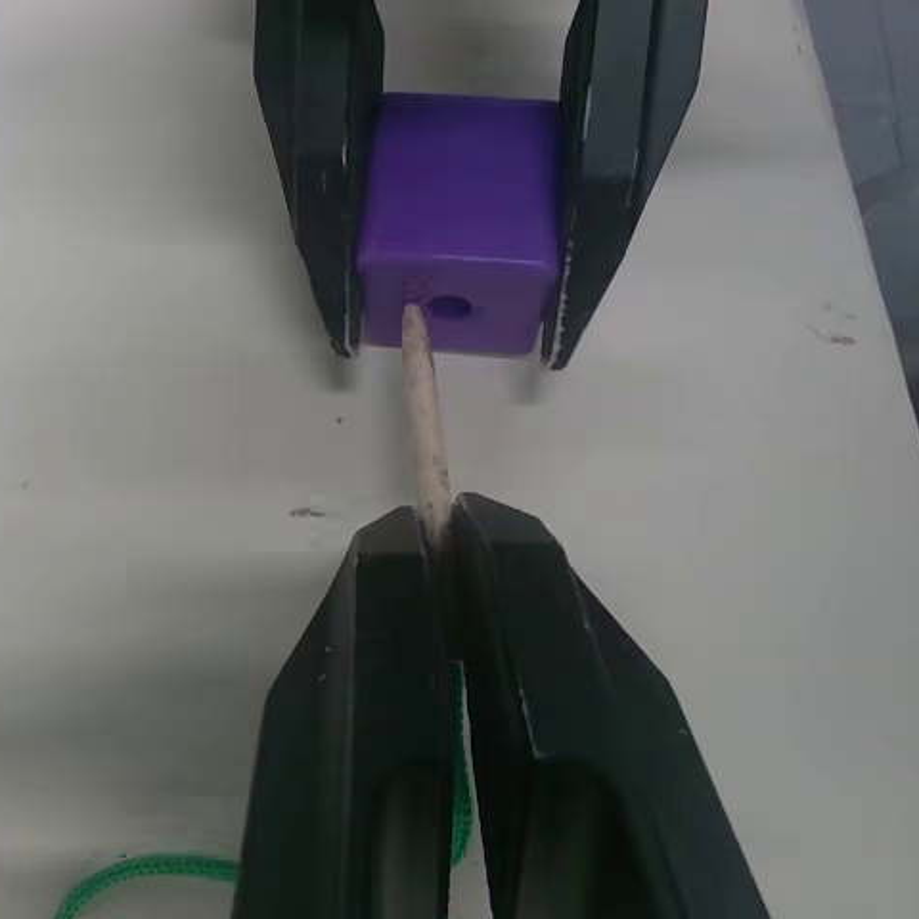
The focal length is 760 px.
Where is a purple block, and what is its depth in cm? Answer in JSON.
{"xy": [458, 240], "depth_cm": 10.2}
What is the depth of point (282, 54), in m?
0.099
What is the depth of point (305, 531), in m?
0.120
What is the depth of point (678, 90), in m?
0.094
